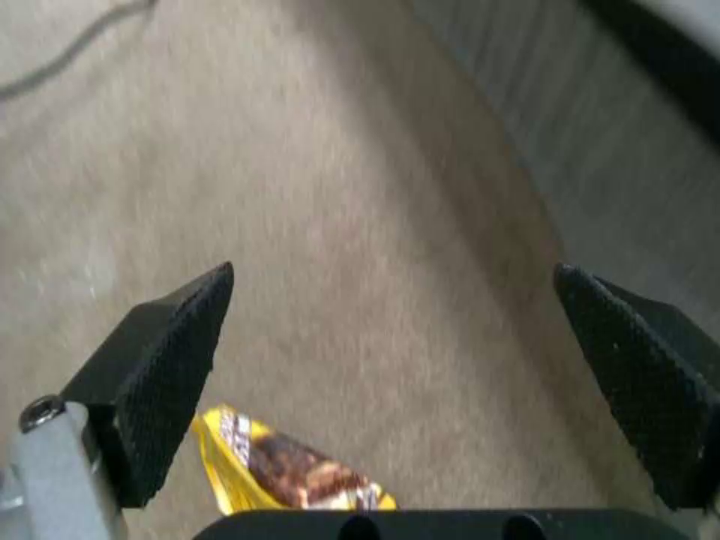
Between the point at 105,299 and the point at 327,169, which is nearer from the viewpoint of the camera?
the point at 105,299

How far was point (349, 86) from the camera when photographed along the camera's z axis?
45.2cm

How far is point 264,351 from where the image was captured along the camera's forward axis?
32.3cm

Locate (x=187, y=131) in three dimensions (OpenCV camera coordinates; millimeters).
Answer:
(-192, -113, 402)

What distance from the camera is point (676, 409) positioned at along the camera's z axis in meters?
0.075

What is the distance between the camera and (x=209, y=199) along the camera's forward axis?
0.370 metres

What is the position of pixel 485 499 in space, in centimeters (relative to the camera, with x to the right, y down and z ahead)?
(9.7, 13.5, 28.6)

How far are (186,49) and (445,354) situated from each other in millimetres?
406

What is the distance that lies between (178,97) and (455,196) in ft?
1.068

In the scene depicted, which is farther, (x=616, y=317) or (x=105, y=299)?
(x=105, y=299)

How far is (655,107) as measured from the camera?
0.258 m

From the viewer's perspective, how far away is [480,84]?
0.456 metres

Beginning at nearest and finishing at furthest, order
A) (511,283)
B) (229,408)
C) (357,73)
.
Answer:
(229,408), (511,283), (357,73)

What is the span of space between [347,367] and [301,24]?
1.162 ft

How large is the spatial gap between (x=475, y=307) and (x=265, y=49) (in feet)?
1.144

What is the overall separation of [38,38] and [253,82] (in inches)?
9.89

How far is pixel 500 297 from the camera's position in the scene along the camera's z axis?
1.164 ft

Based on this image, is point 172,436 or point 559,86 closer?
point 172,436

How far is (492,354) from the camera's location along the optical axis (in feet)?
1.093

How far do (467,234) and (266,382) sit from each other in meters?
0.226

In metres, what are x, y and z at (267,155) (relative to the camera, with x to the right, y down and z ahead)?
(-0.103, -0.092, 0.399)

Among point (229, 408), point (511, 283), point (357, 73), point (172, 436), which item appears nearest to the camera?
point (172, 436)

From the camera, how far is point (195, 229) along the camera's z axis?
35.5 centimetres
